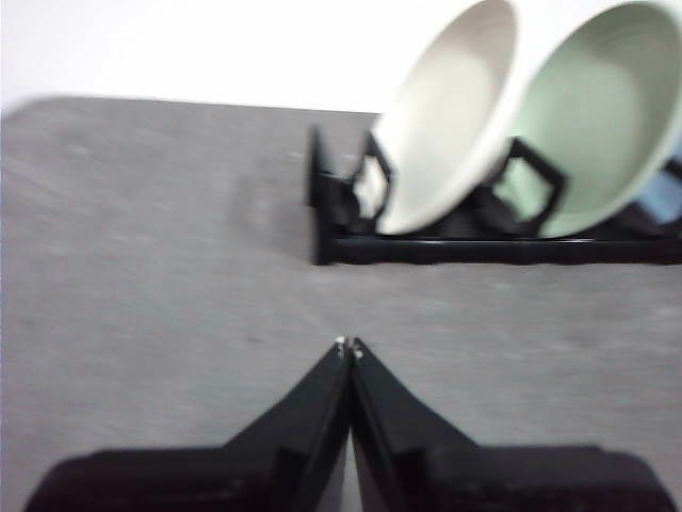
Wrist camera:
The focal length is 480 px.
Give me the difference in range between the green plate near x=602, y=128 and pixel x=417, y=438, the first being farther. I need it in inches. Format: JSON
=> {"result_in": 13}
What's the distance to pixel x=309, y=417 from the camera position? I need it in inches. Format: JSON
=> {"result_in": 3}
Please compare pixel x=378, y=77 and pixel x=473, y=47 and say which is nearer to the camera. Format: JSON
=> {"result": "pixel x=473, y=47"}
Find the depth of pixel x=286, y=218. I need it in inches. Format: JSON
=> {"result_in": 18}
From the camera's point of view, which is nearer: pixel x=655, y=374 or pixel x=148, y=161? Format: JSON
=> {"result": "pixel x=655, y=374"}
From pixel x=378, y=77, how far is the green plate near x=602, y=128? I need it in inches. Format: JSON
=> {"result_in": 16}
